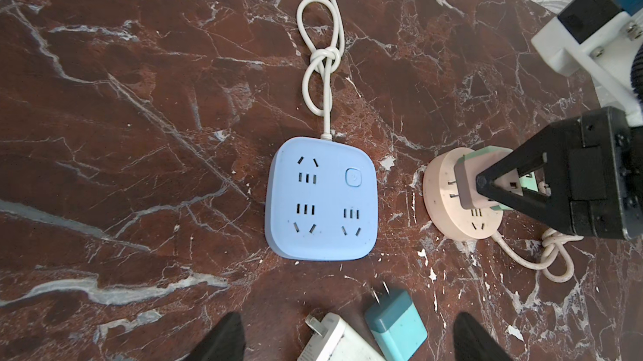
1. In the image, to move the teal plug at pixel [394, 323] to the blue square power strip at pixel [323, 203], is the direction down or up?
Up.
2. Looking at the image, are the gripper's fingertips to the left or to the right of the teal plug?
Left.
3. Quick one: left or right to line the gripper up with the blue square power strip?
Left.
